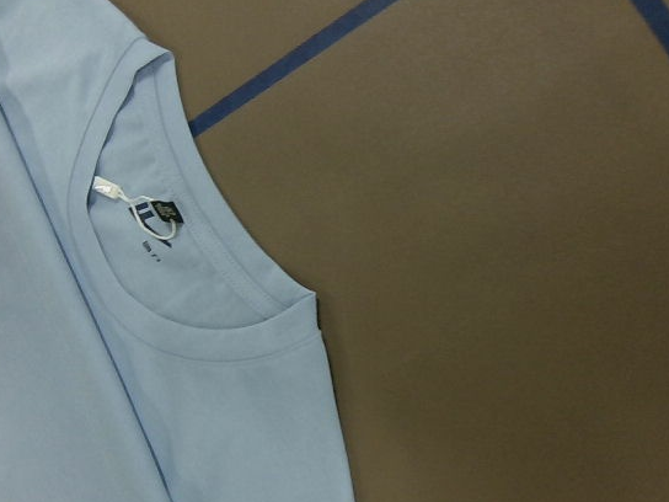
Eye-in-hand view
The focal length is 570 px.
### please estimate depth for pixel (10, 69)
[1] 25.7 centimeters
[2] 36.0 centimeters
2

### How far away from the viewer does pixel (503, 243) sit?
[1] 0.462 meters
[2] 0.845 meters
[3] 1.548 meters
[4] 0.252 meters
4

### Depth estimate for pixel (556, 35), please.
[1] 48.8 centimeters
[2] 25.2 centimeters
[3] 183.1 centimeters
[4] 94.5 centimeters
2

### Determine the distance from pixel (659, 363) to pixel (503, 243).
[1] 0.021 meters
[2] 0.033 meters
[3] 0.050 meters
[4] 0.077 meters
4

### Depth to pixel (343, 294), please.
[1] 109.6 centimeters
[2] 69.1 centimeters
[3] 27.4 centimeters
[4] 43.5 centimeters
3

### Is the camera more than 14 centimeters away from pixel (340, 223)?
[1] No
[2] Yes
2

